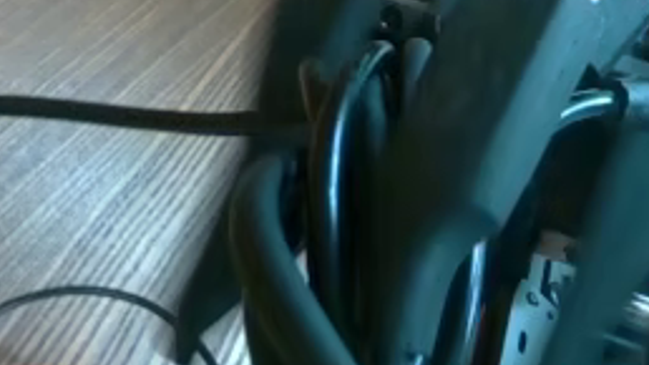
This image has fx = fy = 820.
| depth of the point at x=383, y=320 (m) | 0.088 |
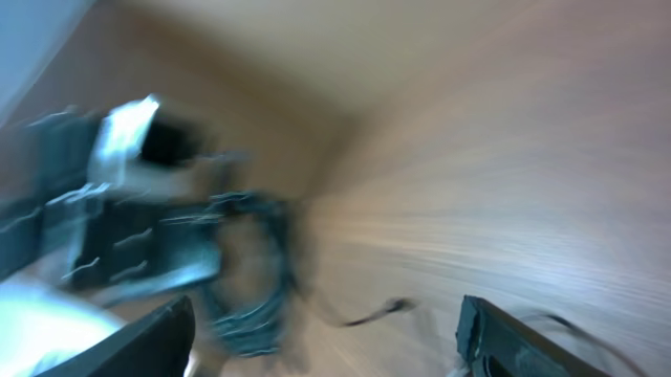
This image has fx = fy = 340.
| depth of the point at x=572, y=160 (m) | 0.261 |
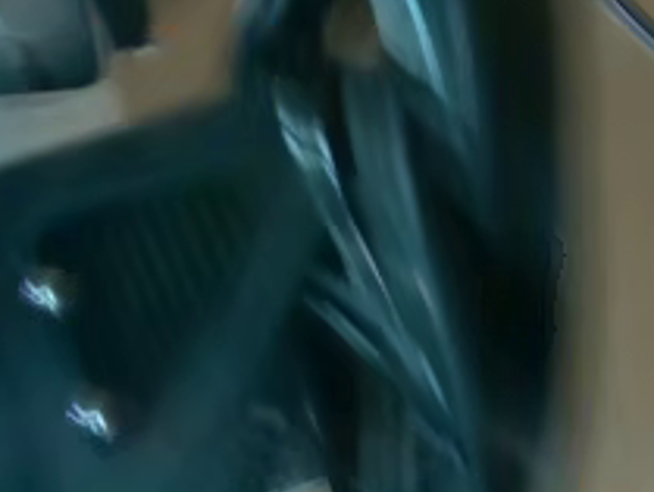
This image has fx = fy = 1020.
| depth of the point at x=461, y=51 (m) | 0.131 |
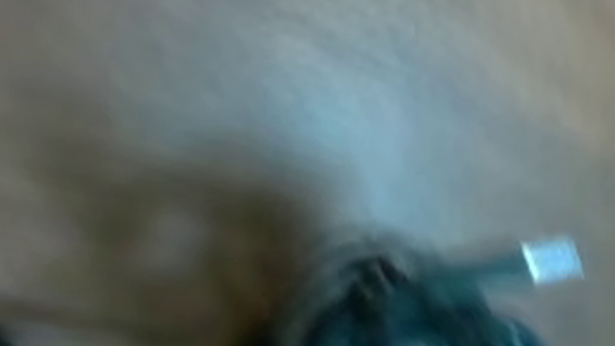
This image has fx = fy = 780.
| depth of the point at x=423, y=51 (m) | 0.279 |
